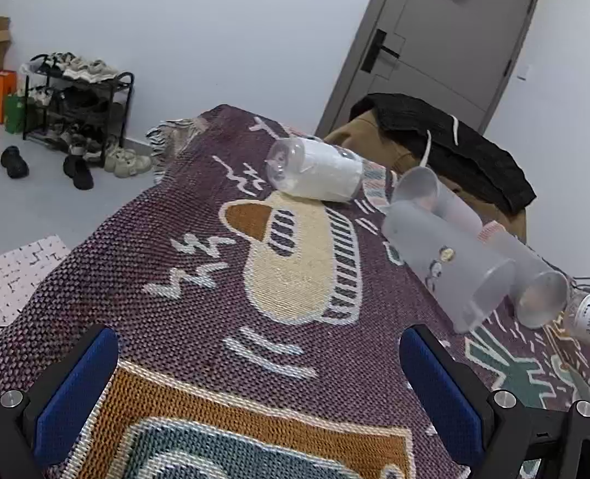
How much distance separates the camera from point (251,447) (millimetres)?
approximately 145 millimetres

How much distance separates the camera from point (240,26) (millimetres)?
approximately 1410 millimetres

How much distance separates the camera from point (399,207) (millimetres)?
approximately 377 millimetres

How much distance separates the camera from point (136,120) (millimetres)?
approximately 1665 millimetres

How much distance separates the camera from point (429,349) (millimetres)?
approximately 98 millimetres

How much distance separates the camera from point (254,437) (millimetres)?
approximately 151 millimetres

